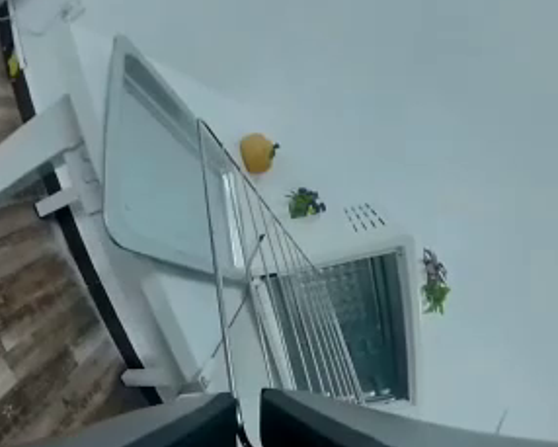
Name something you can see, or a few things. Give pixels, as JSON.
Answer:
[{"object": "rack", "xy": [256, 246]}]

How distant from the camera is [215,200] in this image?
438mm

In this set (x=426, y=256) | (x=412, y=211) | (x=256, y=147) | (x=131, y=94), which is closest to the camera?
(x=131, y=94)

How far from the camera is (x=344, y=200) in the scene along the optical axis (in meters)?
0.81

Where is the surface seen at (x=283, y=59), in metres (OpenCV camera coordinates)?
(0.019, -0.432, 0.734)

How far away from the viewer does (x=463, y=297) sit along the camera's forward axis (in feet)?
2.78

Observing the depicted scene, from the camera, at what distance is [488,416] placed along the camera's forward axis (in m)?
0.96

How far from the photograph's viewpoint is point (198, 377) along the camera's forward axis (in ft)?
0.86

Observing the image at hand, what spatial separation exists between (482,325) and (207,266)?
0.98 m

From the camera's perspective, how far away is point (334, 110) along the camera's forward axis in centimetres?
75.5

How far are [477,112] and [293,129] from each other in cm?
50.5

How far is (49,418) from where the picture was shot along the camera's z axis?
615mm

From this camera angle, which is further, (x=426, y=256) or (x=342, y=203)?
(x=342, y=203)

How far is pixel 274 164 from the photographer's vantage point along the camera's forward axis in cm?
80.3

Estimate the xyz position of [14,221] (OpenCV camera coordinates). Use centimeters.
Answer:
(-82.5, -2.3, 72.0)

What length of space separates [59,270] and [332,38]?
1.10 metres

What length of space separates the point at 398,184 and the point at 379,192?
5.8 centimetres
